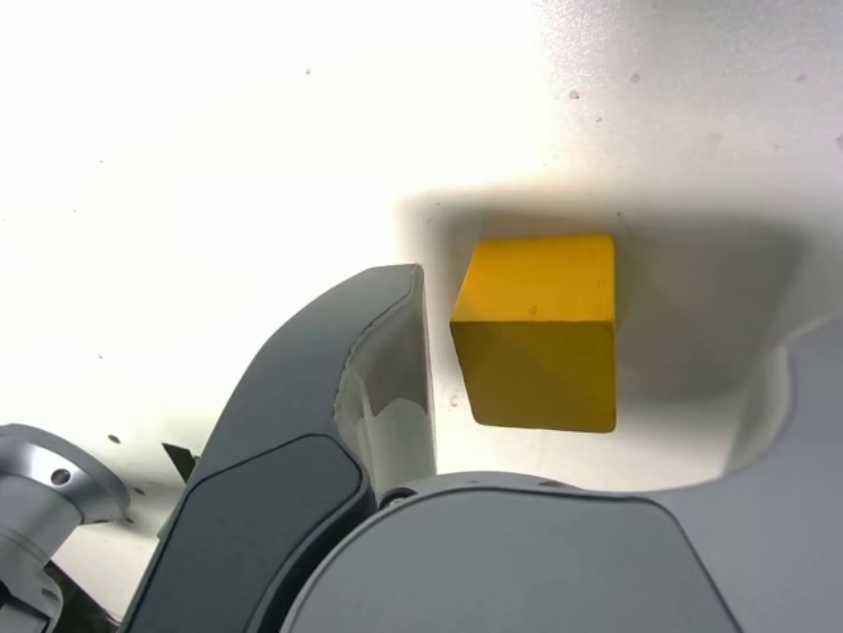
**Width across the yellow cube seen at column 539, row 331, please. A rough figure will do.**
It measures about 0.04 meters.

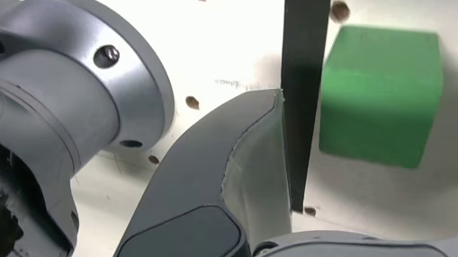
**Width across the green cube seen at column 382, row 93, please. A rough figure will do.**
It measures about 0.04 meters.

